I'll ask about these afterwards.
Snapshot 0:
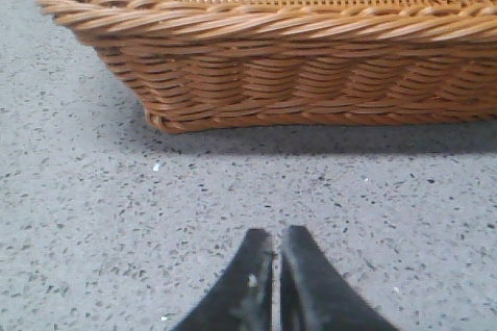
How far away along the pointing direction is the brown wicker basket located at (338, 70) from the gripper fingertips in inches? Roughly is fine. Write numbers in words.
four inches
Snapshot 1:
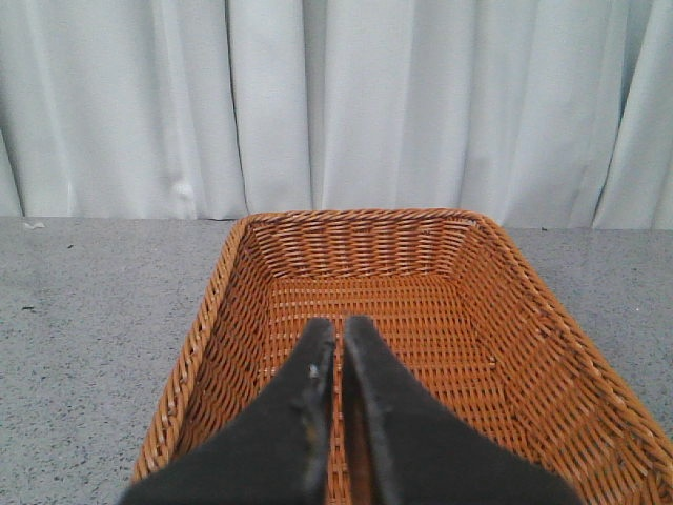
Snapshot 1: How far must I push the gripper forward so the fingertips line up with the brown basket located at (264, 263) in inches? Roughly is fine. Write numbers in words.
thirteen inches
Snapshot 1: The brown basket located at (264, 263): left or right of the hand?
left
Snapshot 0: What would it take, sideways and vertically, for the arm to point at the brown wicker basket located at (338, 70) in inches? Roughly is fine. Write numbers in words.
one inch to the right, one inch up
